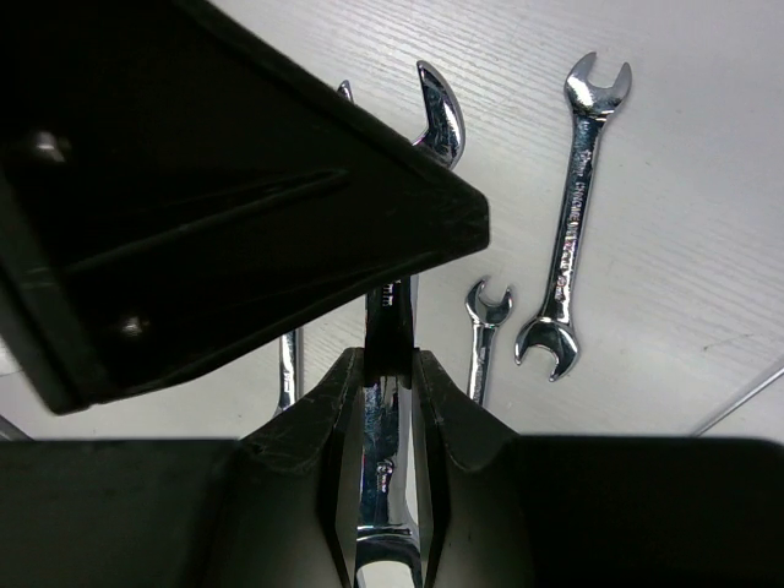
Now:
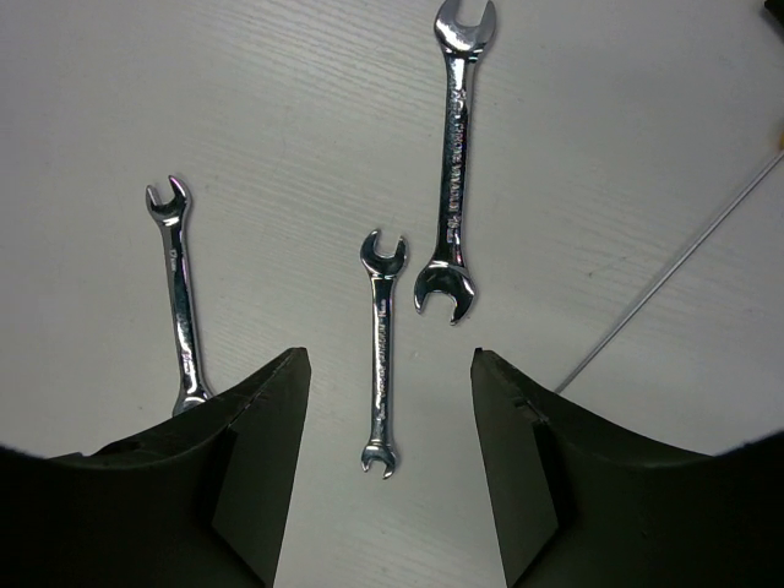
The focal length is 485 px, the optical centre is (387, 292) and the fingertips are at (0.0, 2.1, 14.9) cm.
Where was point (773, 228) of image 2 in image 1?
out of view
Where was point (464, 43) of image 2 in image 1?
[594, 104]
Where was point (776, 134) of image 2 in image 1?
out of view
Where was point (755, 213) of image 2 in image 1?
out of view
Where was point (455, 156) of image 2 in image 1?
[572, 214]
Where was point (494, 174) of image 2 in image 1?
[612, 235]
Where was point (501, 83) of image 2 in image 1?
[629, 145]
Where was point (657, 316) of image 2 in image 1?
[777, 401]
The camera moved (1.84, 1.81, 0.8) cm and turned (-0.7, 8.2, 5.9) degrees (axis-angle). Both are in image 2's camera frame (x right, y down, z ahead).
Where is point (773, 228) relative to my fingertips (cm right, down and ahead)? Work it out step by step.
Same point in image 1: out of view, so can't triangulate
Estimated depth ≈ 21.8 cm
Right of the camera ≈ 17.6 cm
Down from the camera ≈ -2.9 cm
Offset = (right, down, depth) - fingertips = (17.6, -2.9, 21.8) - (0.0, 2.1, 14.9) = (17.6, -5.0, 6.9) cm
Between the fingers? no
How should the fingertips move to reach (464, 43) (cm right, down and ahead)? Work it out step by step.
Same point in image 1: (594, 104)
Lens distortion: small
Without the rotation = (594, 104) rotated by (0.7, -8.2, -5.9) degrees = (498, 90)
Shift in y = 90 - 43 = 47 px
Pixels from centre = 90 - 292 = -202 px
Depth = (focal length * move down - pixels from centre * move ahead) / shift = (485 * 1.81 - (-202) * 0.8) / 47 = (877.85 - (-161.6)) / 47 = 1039.45 / 47 = 22.1 cm
Right of the camera ≈ 3.6 cm
Down from the camera ≈ -11.5 cm
Offset = (right, down, depth) - fingertips = (3.6, -11.5, 22.1) - (0.0, 2.1, 14.9) = (3.6, -13.6, 7.2) cm
Between the fingers? no
